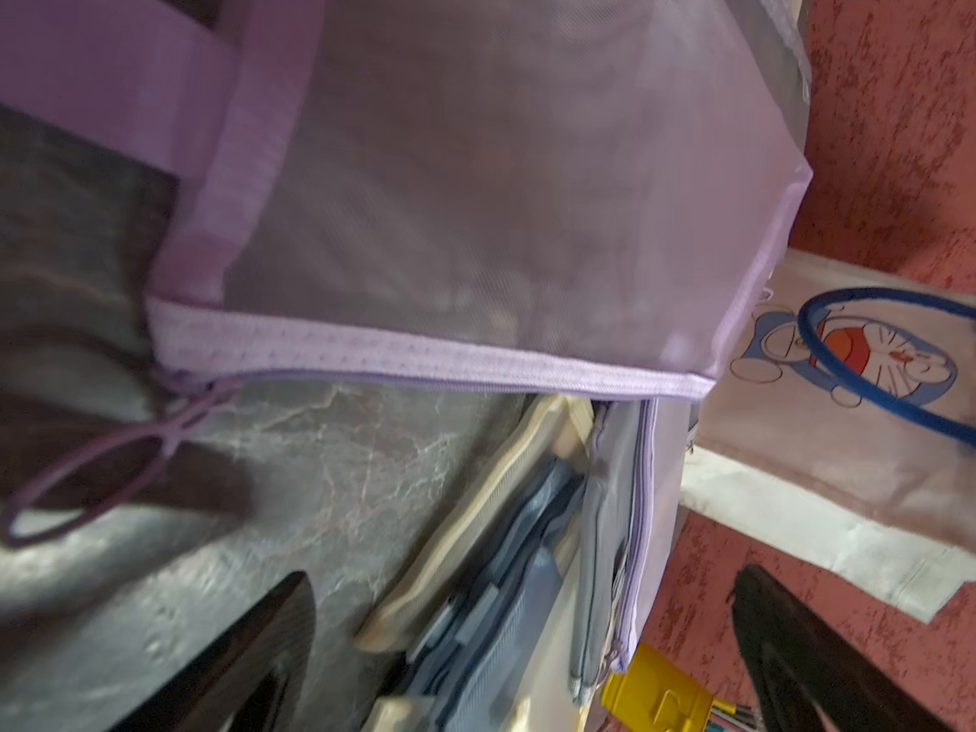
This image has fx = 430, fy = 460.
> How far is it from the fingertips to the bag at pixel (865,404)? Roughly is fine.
17 in
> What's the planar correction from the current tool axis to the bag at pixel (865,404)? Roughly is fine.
right: 12 in, then down: 5 in
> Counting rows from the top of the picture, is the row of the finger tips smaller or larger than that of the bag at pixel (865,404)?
larger
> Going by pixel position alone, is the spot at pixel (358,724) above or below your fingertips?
below
